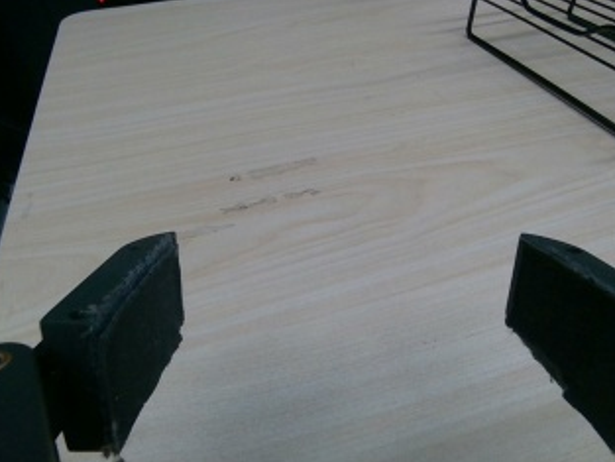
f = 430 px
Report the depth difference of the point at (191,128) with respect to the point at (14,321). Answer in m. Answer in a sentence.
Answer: Behind the point at (14,321), at a greater camera distance, sits the point at (191,128), by 0.095 m.
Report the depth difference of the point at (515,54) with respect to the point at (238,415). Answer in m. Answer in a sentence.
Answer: Behind the point at (238,415), at a greater camera distance, sits the point at (515,54), by 0.178 m.
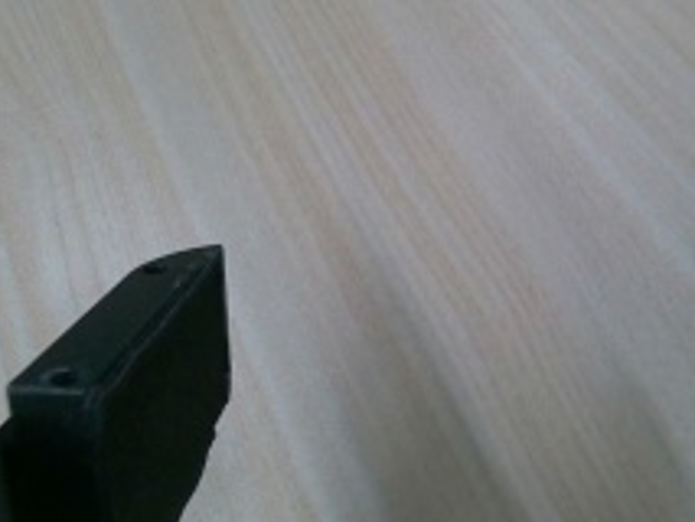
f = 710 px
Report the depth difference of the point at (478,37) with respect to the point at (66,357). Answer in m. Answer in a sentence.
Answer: Behind the point at (66,357), at a greater camera distance, sits the point at (478,37), by 0.091 m.
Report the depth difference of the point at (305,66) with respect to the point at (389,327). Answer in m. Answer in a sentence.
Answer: Behind the point at (389,327), at a greater camera distance, sits the point at (305,66), by 0.026 m.
